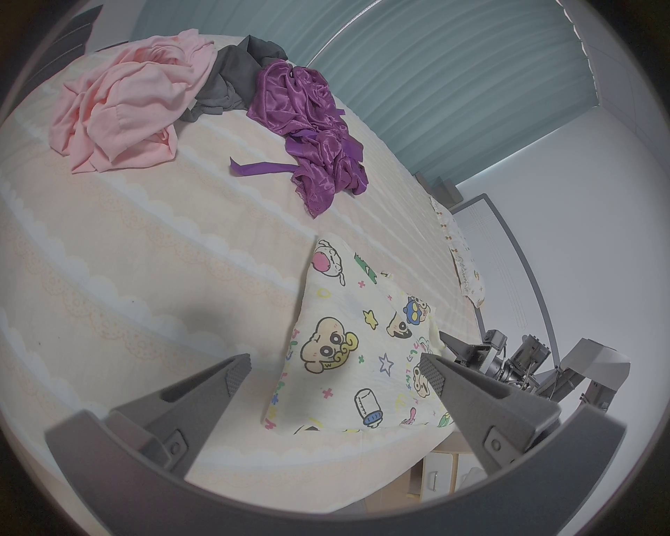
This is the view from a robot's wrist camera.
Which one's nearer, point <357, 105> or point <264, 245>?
Point <264, 245>
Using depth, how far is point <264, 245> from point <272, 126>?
Approximately 238mm
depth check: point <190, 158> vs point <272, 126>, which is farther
Point <272, 126>
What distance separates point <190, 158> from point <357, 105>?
Approximately 1406mm
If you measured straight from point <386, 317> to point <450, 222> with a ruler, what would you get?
Approximately 1160mm
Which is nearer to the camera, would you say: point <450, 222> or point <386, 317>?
Point <386, 317>
